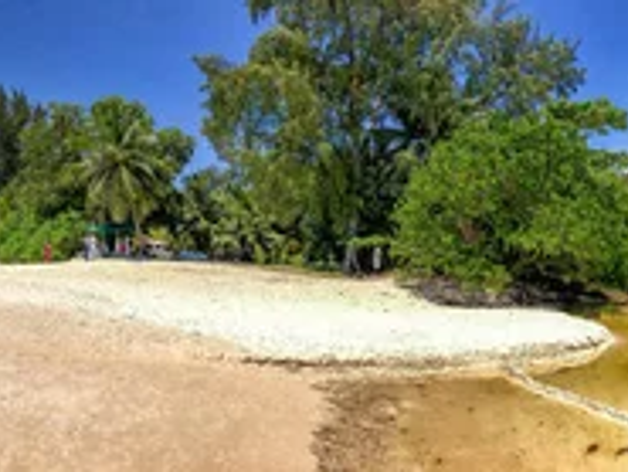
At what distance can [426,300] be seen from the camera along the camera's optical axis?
2324cm

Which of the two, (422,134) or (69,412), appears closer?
(69,412)

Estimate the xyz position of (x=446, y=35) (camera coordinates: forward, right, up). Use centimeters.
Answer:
(3102, 465, 698)

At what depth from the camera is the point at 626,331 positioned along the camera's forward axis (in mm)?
19751

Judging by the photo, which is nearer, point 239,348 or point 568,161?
point 239,348

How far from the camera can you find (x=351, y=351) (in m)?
14.2

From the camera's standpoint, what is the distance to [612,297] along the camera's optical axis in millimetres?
29908

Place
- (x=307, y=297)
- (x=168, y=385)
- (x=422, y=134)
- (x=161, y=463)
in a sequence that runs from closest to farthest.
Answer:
(x=161, y=463) < (x=168, y=385) < (x=307, y=297) < (x=422, y=134)

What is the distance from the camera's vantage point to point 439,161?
26.4 meters

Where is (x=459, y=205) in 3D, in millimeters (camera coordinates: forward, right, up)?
(25868, 4276, 893)

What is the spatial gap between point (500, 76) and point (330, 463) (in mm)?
24547

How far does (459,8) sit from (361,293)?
12669 mm

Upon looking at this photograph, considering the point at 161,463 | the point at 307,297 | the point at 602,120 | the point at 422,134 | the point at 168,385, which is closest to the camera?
the point at 161,463

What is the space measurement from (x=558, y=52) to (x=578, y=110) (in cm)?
519

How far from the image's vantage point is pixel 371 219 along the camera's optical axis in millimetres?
32791

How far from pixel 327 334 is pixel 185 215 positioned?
109 ft

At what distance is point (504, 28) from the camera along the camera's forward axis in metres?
31.6

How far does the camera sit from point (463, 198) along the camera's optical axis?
25620 mm

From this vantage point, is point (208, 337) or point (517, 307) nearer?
point (208, 337)

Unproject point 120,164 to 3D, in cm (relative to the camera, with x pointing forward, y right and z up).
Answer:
(4523, -899, 342)

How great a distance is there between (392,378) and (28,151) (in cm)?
4554

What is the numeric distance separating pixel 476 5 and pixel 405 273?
33.9ft

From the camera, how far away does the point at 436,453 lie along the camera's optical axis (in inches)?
357
